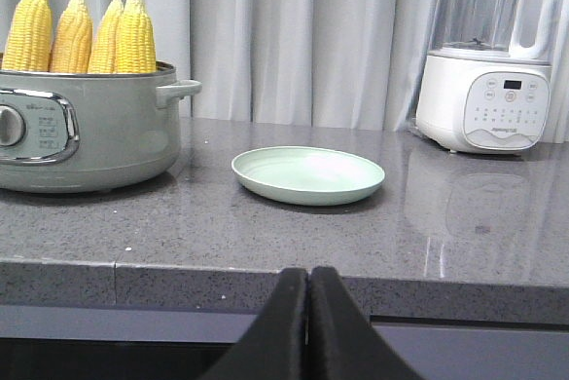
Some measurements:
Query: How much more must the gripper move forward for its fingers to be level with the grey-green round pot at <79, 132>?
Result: In the gripper's forward direction, the gap from the tips to the grey-green round pot at <79, 132> measures 37.8 centimeters.
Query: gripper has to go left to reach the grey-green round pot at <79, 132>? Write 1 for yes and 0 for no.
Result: 1
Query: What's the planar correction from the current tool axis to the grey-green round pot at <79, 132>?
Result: Aligning the claw with the grey-green round pot at <79, 132> in gripper coordinates takes 23.1 centimeters left and 5.7 centimeters down.
